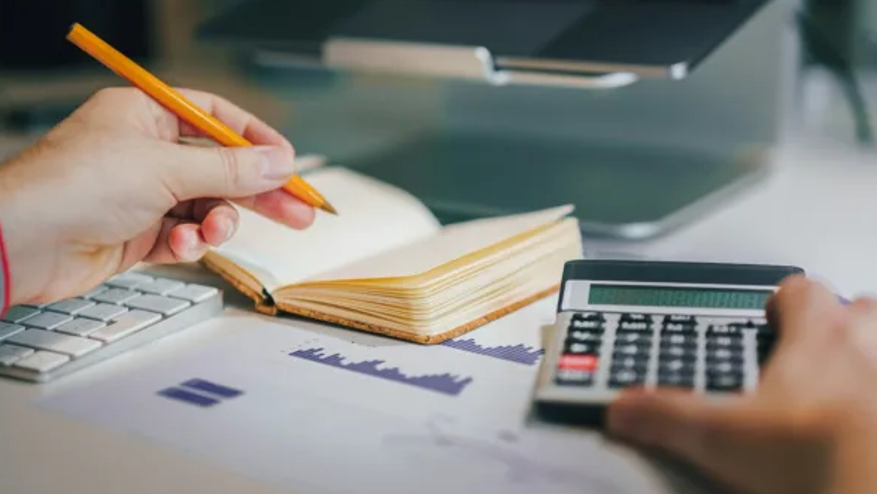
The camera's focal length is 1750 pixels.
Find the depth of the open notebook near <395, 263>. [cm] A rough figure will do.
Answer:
87 cm
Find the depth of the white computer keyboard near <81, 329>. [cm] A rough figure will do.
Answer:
83 cm
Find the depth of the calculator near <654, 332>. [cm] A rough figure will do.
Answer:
79 cm
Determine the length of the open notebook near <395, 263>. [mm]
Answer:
191 mm
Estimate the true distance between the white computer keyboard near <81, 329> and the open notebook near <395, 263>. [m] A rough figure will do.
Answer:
0.16 m
